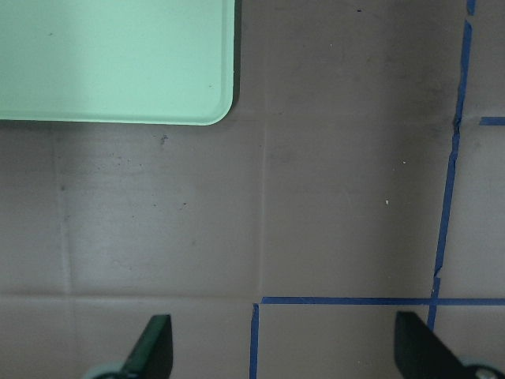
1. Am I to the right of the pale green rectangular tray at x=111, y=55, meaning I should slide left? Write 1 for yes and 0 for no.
1
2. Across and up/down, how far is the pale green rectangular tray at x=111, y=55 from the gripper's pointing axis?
Left: 17.5 cm, up: 18.3 cm.
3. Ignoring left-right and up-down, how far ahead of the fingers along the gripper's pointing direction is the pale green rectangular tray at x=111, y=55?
27.1 cm.
